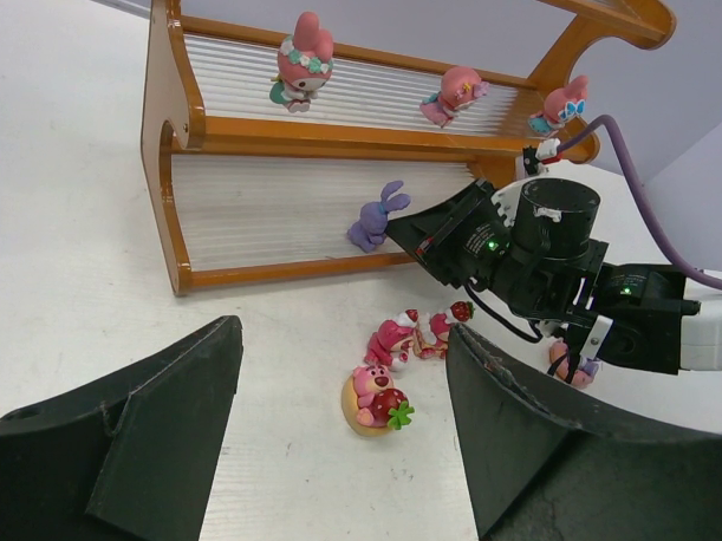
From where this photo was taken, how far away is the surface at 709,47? 0.765 m.
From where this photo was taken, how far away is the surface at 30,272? 0.373 m.
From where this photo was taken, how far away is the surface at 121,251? 0.417 m.
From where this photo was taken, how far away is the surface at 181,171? 0.495 m.
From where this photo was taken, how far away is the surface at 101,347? 0.363 m.
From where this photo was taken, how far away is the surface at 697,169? 0.935 m.
